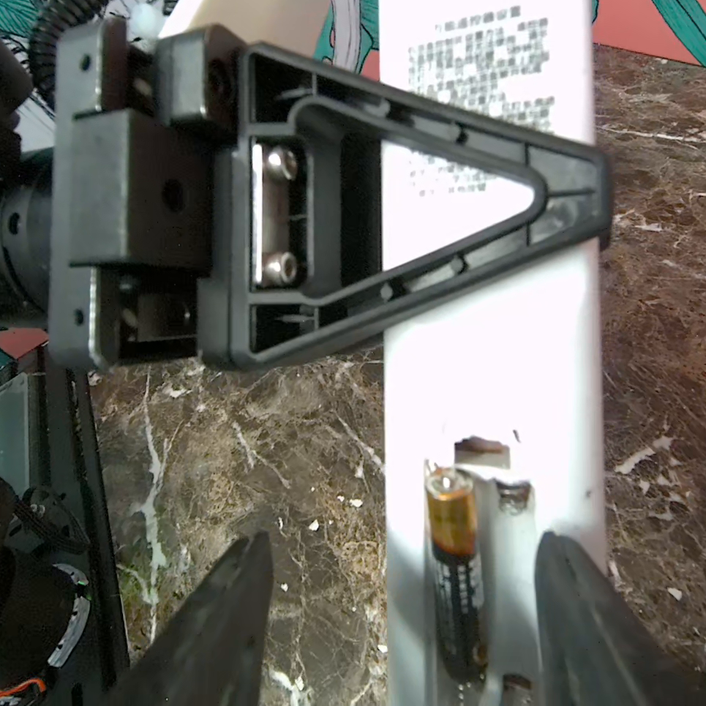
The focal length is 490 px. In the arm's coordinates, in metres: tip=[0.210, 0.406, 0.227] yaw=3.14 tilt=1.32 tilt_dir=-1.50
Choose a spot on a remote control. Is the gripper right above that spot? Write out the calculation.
Remote control: pixel (484, 359)
Spot straight below the gripper: (418, 601)
Error right in the image ~ 0.024 m
Error up in the image ~ 0.032 m
Image right, in the arm's axes = (cos(yaw), sin(yaw)) = (cos(3.14), sin(3.14)) = (-1.000, 0.002)
Image up, in the arm's axes = (-sin(yaw), cos(yaw)) = (-0.002, -1.000)
Move = error right * image right + error up * image up = 0.024 * (-1.000, 0.002) + 0.032 * (-0.002, -1.000) = (-0.024, -0.032) m
Target = tip + move = (0.210, 0.406) + (-0.024, -0.032) = (0.186, 0.374) m
Distance to move = sqrt((-0.024)**2 + (-0.032)**2) = 0.040 m
Lined up (within 0.02 m)? 0.040 >= 0.02, so no
